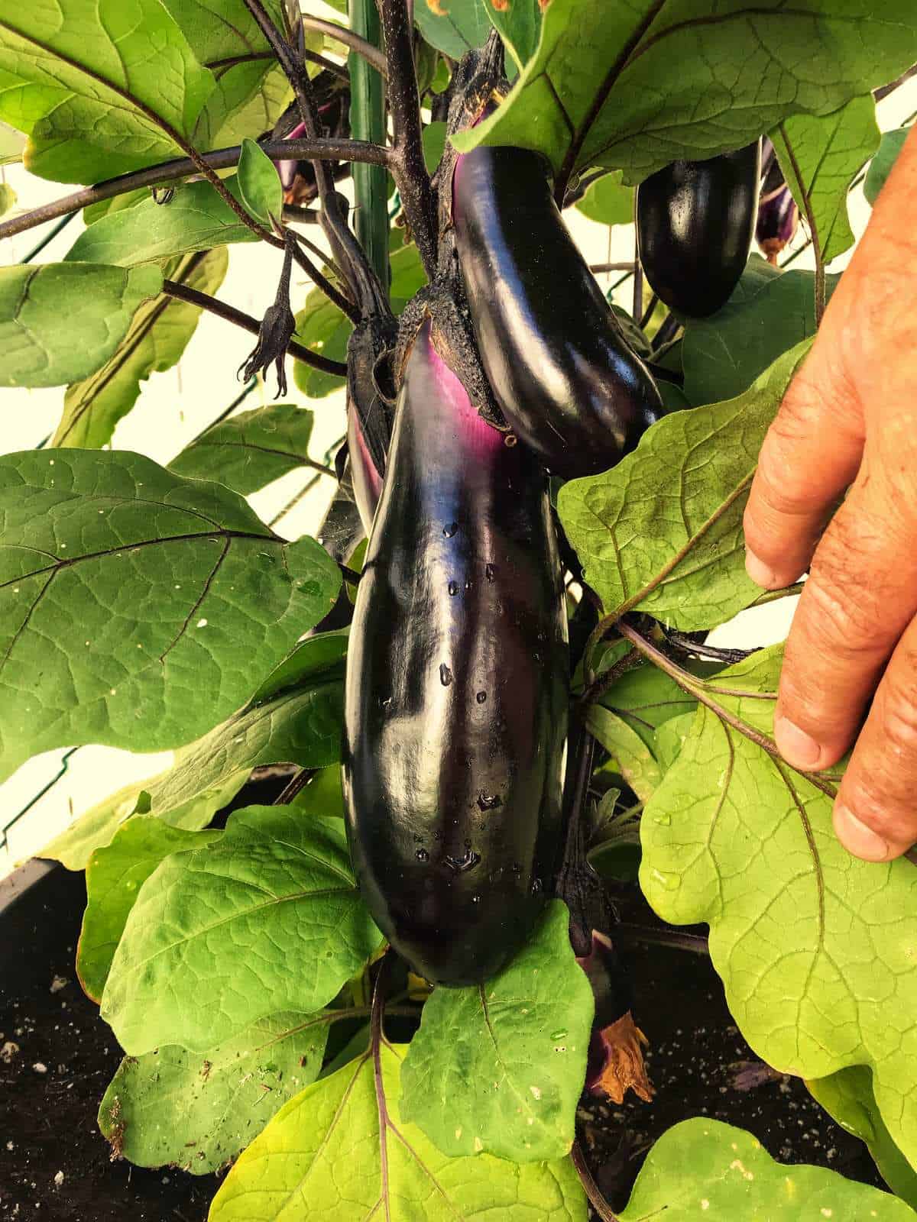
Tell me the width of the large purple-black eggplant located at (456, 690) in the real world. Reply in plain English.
Side to side, the width of the large purple-black eggplant located at (456, 690) is about 57 millimetres.
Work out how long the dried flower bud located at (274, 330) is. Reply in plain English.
The actual length of the dried flower bud located at (274, 330) is close to 44 millimetres.
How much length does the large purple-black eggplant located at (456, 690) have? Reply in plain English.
The estimated length of the large purple-black eggplant located at (456, 690) is 176 millimetres.
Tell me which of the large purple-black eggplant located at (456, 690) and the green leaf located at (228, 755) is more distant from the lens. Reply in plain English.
Of the large purple-black eggplant located at (456, 690) and the green leaf located at (228, 755), the more remote from the camera is the green leaf.
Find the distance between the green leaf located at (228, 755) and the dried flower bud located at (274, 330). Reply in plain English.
Going straight from the green leaf located at (228, 755) to the dried flower bud located at (274, 330) covers 140 millimetres.
